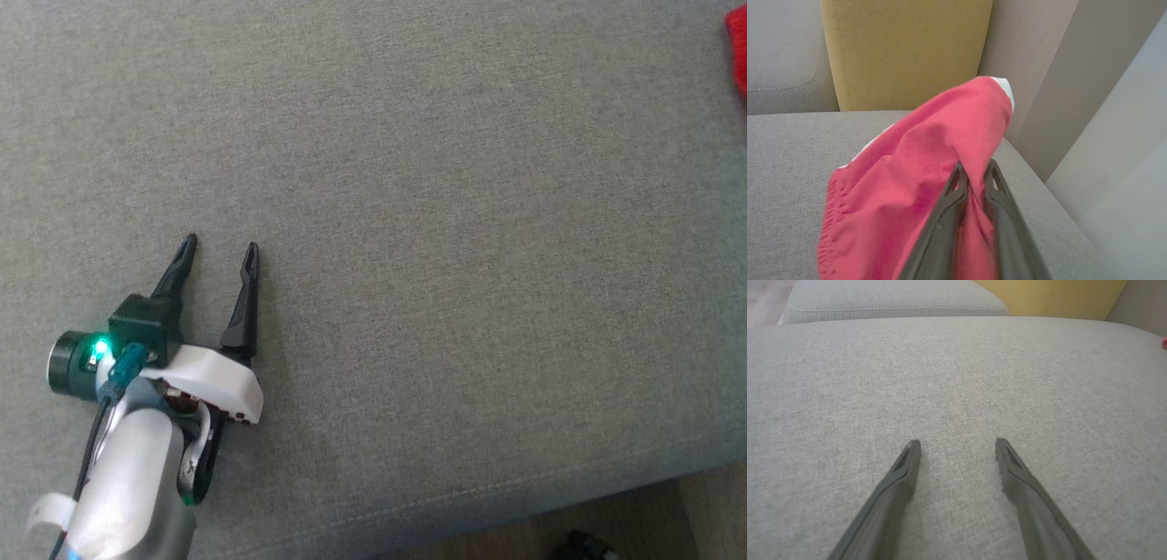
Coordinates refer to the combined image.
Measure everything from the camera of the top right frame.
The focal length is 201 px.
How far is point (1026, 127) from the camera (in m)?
0.40
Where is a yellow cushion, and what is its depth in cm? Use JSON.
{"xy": [904, 43], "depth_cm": 35.8}
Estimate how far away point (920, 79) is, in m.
0.41
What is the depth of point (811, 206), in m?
0.18
